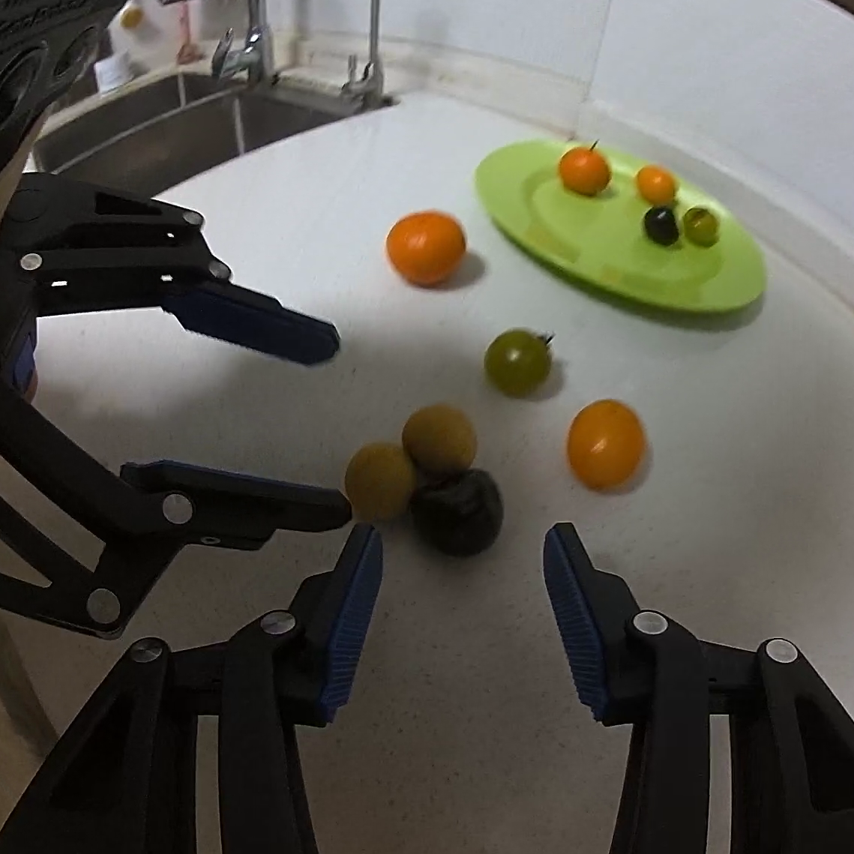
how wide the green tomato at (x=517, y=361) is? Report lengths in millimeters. 28
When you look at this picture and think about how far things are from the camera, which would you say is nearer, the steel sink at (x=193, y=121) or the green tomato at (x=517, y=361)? green tomato
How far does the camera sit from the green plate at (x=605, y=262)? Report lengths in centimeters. 26.2
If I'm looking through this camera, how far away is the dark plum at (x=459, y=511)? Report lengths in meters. 0.143
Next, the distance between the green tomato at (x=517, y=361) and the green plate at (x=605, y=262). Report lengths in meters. 0.122
